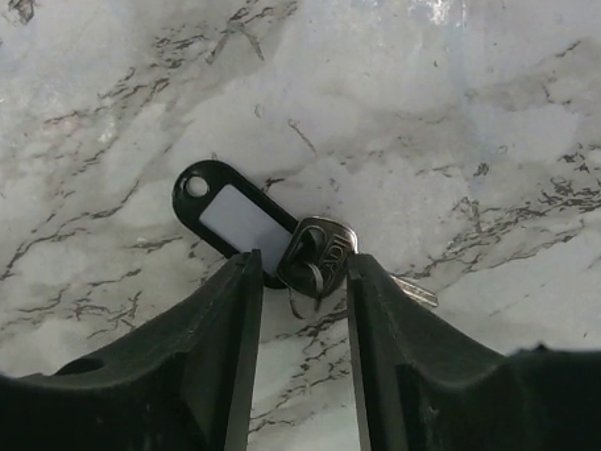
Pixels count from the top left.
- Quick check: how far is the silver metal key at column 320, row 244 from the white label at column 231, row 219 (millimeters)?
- 28 mm
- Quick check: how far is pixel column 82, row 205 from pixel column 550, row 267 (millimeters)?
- 147 mm
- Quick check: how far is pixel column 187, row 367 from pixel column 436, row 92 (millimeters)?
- 107 mm
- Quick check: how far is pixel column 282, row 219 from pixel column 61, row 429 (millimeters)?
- 110 mm
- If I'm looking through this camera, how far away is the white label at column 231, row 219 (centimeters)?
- 15.6 cm
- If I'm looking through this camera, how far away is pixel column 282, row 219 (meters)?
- 0.156 m
